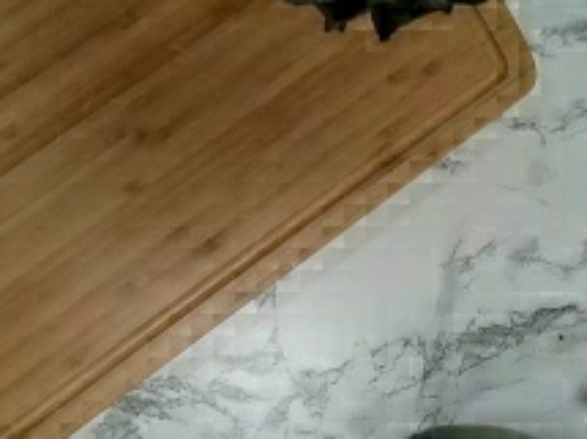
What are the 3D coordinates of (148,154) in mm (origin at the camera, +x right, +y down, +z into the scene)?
(-80, -36, 459)

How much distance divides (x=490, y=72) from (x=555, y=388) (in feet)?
0.589

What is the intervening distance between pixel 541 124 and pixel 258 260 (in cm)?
18.5

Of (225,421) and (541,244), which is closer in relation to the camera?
(225,421)

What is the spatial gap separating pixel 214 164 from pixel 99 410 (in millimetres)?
145

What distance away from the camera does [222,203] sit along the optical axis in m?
0.461

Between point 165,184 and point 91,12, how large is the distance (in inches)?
4.23

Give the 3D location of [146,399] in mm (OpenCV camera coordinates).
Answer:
(-81, 98, 461)

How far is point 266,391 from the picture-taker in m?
0.467

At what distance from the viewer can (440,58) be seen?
0.481 meters

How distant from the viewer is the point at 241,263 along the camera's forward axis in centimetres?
46.0

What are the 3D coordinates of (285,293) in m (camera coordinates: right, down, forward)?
(-0.005, 0.041, 0.473)

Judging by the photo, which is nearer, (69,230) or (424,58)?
(69,230)

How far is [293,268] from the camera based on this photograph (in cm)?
47.5

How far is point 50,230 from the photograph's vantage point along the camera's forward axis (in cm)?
45.0

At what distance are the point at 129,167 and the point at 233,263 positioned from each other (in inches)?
3.06

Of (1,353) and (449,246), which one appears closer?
(1,353)

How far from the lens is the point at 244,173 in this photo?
1.520 feet

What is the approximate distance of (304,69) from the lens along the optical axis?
47.3cm

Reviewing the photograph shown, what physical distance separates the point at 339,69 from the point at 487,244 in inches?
5.09

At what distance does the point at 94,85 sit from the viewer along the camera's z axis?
460 millimetres
